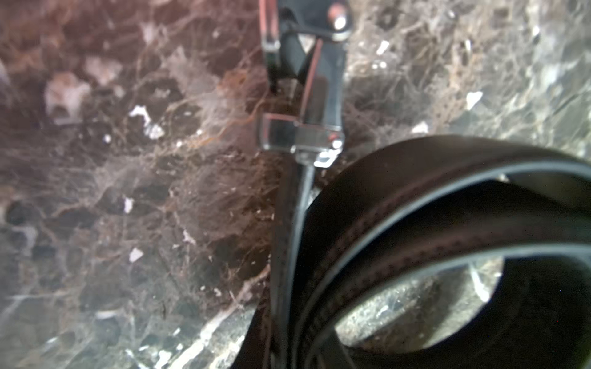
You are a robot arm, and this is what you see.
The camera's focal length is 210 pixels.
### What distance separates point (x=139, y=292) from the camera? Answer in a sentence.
The distance between the camera and point (x=139, y=292) comes out to 88 millimeters.

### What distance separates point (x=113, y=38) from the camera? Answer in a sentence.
The distance between the camera and point (x=113, y=38) comes out to 68 millimeters.

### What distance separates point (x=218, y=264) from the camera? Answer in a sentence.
The distance between the camera and point (x=218, y=264) comes out to 91 millimeters.

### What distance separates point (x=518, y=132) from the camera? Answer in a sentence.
The distance between the camera and point (x=518, y=132) comes out to 99 millimeters.

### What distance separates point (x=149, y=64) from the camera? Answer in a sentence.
The distance between the camera and point (x=149, y=64) comes out to 71 millimeters.

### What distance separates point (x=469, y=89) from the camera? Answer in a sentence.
The distance between the camera and point (x=469, y=89) comes out to 90 millimeters.

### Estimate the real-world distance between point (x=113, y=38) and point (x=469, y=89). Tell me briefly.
The estimated distance from point (x=469, y=89) to point (x=113, y=38) is 138 millimeters.

